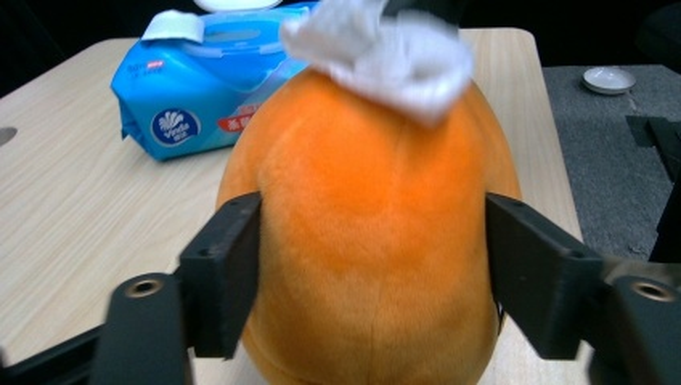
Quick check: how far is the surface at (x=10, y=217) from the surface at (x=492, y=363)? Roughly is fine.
Looks like 34 cm.
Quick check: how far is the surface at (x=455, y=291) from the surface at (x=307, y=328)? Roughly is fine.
Looks like 3 cm.
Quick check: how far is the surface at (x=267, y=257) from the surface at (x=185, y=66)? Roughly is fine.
Looks like 22 cm.
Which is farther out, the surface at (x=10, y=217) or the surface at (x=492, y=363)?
The surface at (x=10, y=217) is the more distant one.
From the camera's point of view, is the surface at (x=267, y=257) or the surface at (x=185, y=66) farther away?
It would be the surface at (x=185, y=66).
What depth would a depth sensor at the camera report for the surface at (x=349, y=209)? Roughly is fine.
Somewhere near 8 cm.
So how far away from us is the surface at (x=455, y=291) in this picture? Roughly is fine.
8 cm, roughly.
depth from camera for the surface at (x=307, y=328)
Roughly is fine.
8 cm from the camera.
